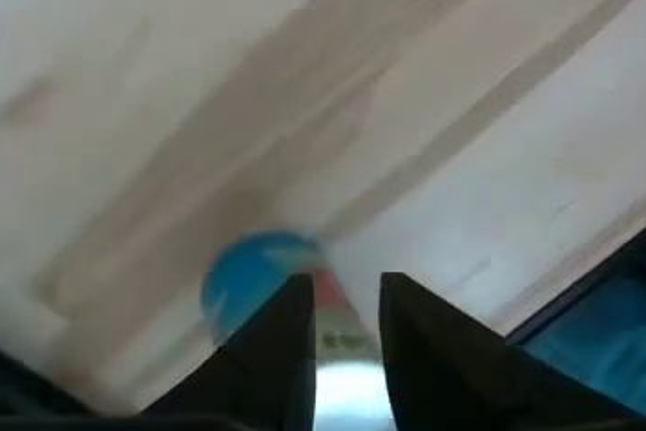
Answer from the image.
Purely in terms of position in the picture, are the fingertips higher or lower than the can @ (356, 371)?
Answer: higher
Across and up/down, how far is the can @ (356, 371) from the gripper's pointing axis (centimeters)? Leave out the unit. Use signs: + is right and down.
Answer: [1.1, 6.6]
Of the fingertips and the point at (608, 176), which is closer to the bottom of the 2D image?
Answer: the fingertips
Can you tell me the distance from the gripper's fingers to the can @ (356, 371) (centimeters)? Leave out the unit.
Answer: 9.5
